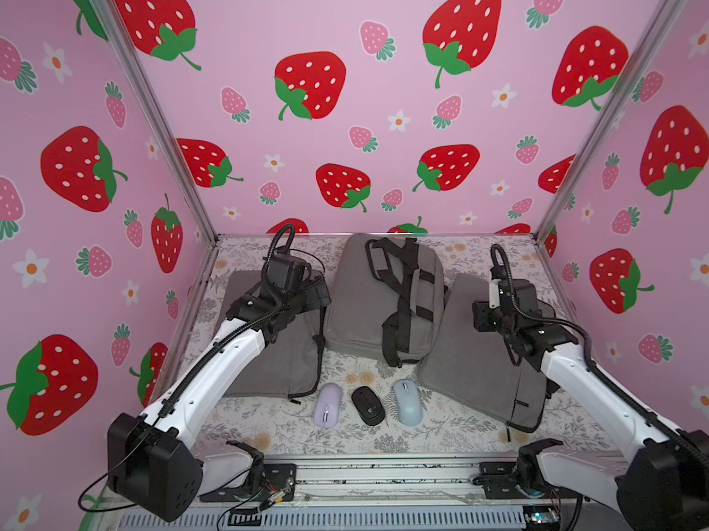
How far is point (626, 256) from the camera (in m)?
0.870
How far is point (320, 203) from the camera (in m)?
1.162
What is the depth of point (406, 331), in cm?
93.6
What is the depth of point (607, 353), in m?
0.943
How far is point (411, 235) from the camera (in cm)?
128.3
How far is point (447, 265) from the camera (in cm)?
115.3
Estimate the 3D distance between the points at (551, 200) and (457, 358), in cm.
65.9
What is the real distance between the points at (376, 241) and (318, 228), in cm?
26.0
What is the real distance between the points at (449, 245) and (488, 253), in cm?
13.3
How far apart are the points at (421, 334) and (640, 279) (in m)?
0.539
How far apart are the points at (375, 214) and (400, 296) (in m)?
0.352
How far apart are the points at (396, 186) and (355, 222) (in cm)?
20.0
